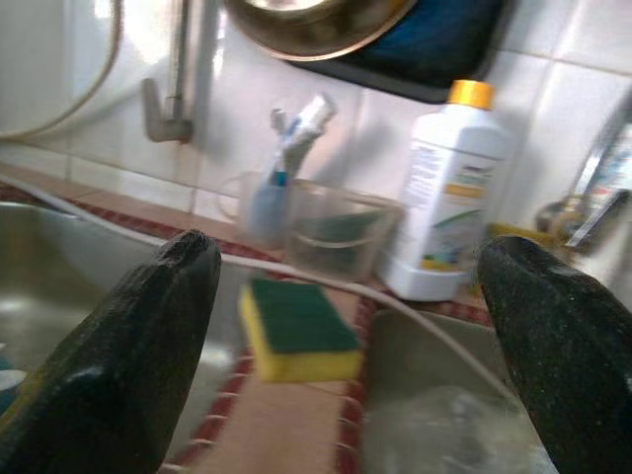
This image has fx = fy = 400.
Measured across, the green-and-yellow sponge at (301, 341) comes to 7.9 centimetres.
